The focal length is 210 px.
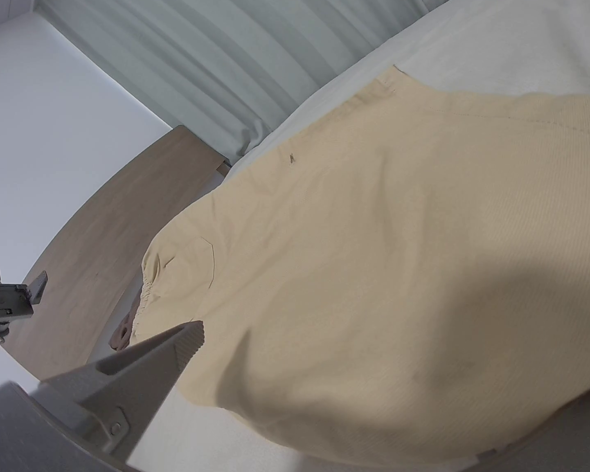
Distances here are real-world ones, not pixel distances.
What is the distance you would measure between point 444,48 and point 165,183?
1237 millimetres

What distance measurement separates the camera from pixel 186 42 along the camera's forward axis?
30.21 inches

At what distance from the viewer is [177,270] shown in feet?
0.88

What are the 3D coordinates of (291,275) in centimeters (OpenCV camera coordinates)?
(-0.2, 2.3, 12.3)

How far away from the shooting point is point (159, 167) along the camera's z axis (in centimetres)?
102.0

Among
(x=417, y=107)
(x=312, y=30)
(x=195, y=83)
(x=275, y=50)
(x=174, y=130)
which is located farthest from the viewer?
(x=174, y=130)

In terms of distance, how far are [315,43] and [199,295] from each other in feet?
3.50

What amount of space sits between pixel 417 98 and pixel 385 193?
0.10 metres

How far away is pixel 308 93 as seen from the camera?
3.058 feet

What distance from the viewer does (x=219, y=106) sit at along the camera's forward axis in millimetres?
1048

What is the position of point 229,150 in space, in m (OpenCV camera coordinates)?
(-0.411, -0.525, 1.224)

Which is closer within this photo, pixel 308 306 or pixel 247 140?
pixel 308 306

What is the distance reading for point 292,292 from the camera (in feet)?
0.37

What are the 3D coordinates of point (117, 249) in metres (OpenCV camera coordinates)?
(-0.779, 0.074, 0.773)

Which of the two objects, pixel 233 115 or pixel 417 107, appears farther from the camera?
pixel 233 115

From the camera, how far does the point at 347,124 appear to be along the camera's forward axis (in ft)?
0.58

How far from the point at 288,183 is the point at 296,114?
0.79 meters

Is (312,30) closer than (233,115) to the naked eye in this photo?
Yes

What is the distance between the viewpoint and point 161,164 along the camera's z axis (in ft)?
3.38

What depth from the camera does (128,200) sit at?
86.6 centimetres

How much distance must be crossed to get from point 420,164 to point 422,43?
1.310 feet

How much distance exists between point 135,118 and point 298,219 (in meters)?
1.51

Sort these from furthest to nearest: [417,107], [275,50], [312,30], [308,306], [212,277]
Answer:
[275,50], [312,30], [212,277], [417,107], [308,306]
